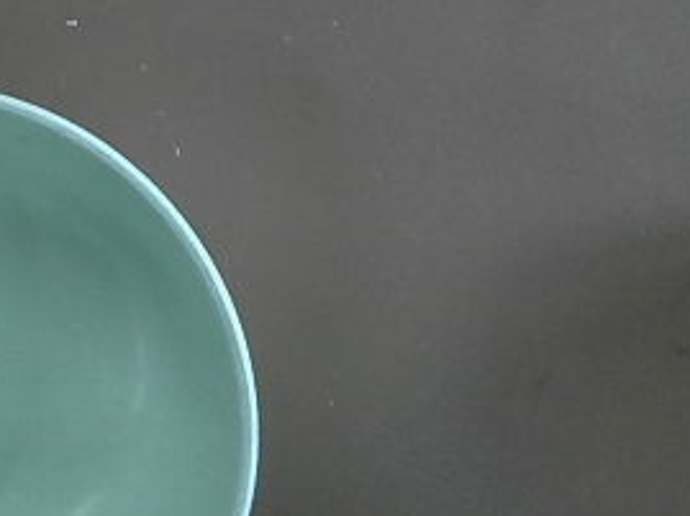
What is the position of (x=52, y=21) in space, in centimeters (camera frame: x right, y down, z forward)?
(-7.0, -5.6, 27.5)

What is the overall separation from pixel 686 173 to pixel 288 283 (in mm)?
95

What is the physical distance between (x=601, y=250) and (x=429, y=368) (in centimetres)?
4.8

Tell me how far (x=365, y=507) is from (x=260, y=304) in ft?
0.179

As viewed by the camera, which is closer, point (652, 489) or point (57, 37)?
point (57, 37)

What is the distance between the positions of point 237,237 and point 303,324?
0.026 m

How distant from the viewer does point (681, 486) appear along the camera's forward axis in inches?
11.72

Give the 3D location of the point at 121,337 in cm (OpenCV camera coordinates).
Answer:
(-5.3, 1.9, 28.3)

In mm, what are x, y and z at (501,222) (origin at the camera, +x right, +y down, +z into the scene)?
(36, -9, 286)

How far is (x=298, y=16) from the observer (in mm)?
277

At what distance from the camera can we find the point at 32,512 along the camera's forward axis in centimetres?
28.7

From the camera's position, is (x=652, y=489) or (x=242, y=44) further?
(x=652, y=489)

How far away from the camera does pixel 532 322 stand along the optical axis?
29.1 centimetres

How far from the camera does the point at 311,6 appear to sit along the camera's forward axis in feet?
0.907

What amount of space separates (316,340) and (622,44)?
99 millimetres

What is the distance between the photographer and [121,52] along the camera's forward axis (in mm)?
277

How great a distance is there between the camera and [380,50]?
0.279 m

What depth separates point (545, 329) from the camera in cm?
29.1

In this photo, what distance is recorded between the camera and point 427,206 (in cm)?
28.5

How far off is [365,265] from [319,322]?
0.058 feet
